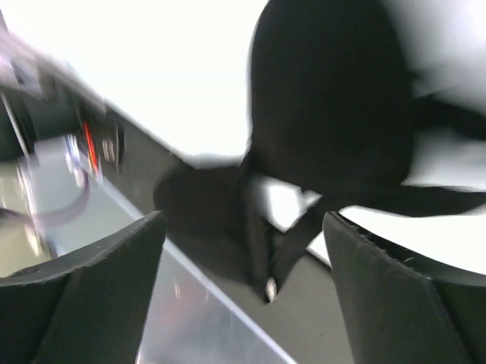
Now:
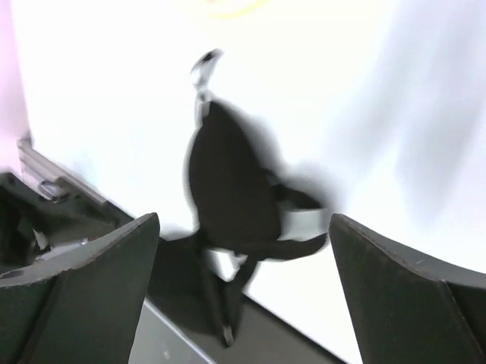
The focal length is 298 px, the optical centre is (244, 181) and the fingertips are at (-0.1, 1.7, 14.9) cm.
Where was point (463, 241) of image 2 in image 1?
out of view
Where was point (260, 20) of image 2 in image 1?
out of view
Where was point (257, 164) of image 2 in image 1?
[402, 62]
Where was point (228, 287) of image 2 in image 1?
[280, 235]
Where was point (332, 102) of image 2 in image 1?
out of view
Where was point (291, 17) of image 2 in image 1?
out of view
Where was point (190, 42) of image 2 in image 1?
out of view
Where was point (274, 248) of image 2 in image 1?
[390, 196]
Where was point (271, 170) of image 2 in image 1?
[425, 71]
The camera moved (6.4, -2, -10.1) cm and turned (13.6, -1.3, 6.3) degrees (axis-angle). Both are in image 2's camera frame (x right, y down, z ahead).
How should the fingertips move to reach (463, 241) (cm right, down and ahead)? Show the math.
In image 1: out of view, so can't triangulate
Depth by eye ≈ 18.0 cm
Right of the camera ≈ 13.6 cm
Down from the camera ≈ 3.7 cm
Offset = (right, down, depth) - fingertips = (13.6, 3.7, 18.0) - (-0.1, 1.7, 14.9) = (13.7, 2.0, 3.1) cm
Between the fingers? no
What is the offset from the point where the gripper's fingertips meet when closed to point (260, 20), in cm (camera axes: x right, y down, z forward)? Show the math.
In image 1: out of view, so can't triangulate
Depth by eye ≈ 23.1 cm
Right of the camera = (x - centre x) * depth / focal length = (260 - 244) * 23.1 / 298 = 1.2 cm
Down from the camera = (y - centre y) * depth / focal length = (20 - 181) * 23.1 / 298 = -12.5 cm
Offset = (right, down, depth) - fingertips = (1.2, -12.5, 23.1) - (-0.1, 1.7, 14.9) = (1.3, -14.2, 8.2) cm
Between the fingers? no
